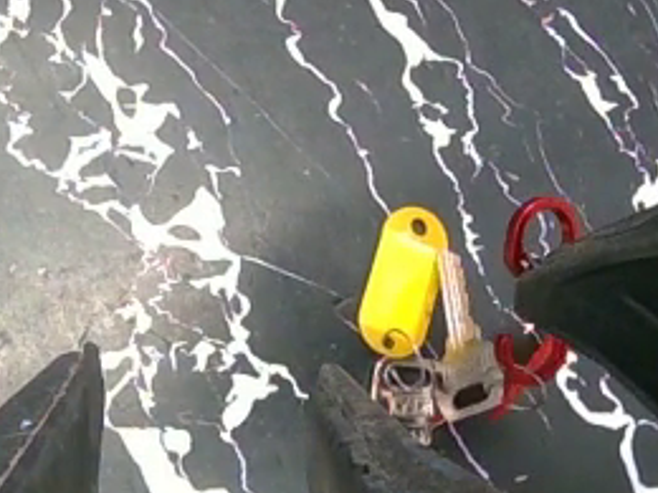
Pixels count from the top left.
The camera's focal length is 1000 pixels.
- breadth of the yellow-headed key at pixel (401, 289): 0.021 m
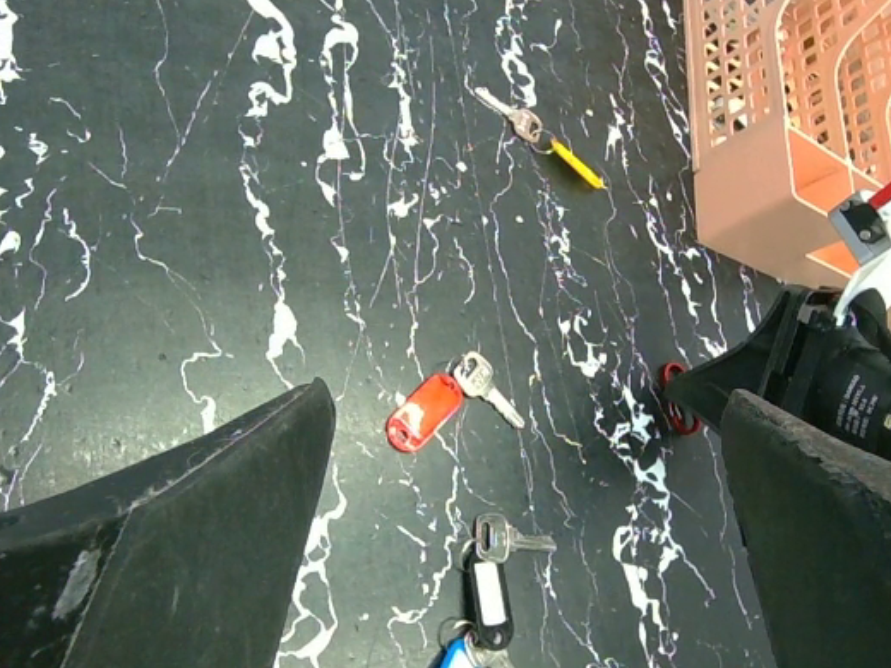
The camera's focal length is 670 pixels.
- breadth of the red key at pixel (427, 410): 0.021 m
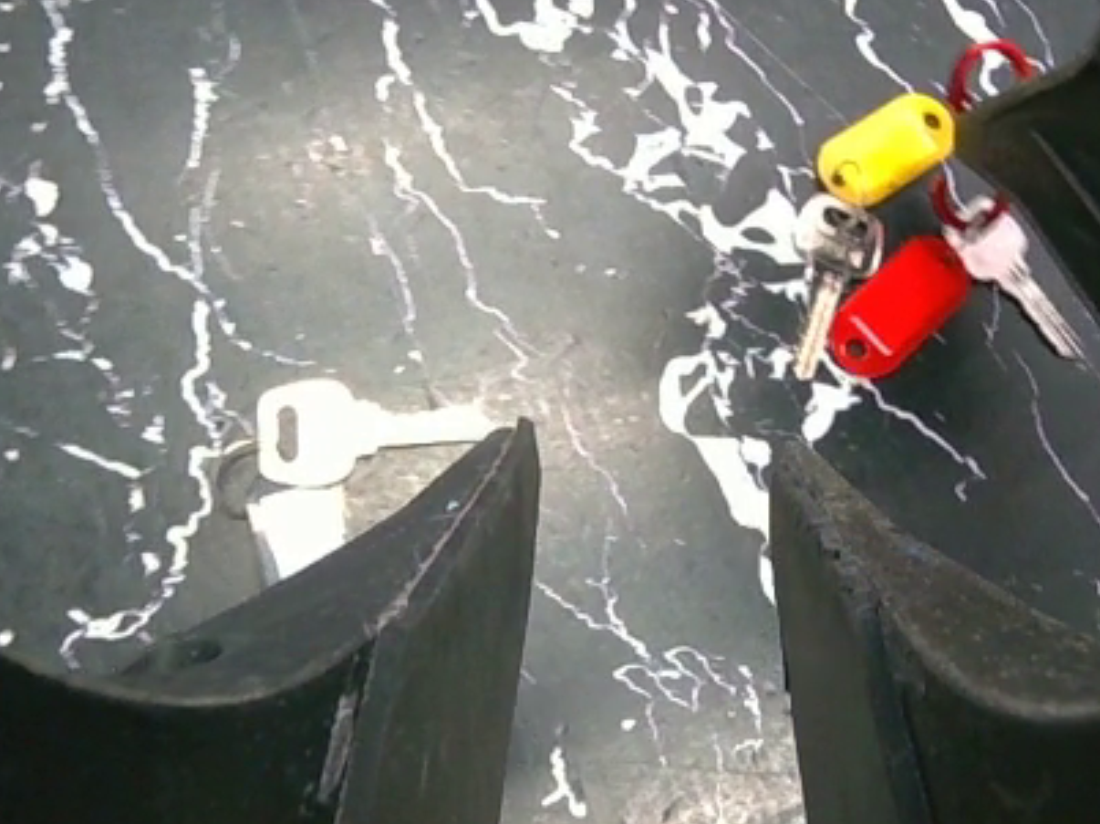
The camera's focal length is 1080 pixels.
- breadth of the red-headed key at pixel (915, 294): 0.022 m
